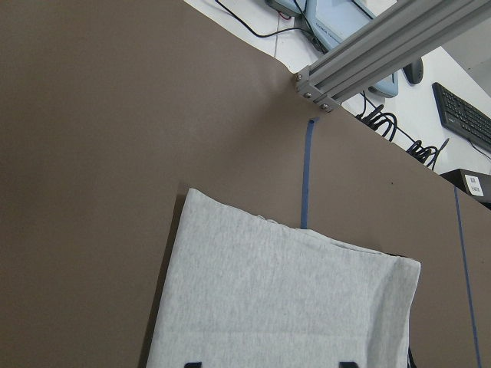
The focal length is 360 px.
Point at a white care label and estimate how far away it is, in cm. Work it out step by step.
Location: (472, 180)
Edge pixels: (470, 175), (477, 195)
Span in the image = √((477 - 470)² + (195 - 175)²) = 21 px
Actual span ≈ 4.8 cm
Depth = focal length · actual span / span in the image = 360 · 4.8 / 21 = 82.3 cm
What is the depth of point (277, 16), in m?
0.683
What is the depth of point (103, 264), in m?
0.269
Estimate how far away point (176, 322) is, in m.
0.287
